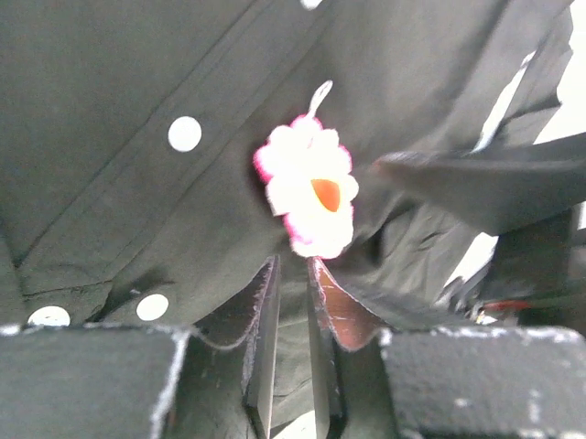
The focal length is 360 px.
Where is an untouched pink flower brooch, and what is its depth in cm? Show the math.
Location: (304, 165)
Edge pixels: (292, 122), (327, 258)
Size in pixels = √((327 - 292)² + (258 - 122)²) = 140 px
Physical size ≈ 6.8 cm
Distance = focal length · physical size / size in pixels = 360 · 6.8 / 140 = 17.5 cm
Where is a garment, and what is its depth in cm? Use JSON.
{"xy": [116, 219], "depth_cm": 12.4}
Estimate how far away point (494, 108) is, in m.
0.345
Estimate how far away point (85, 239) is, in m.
0.120
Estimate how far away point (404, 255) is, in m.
0.276
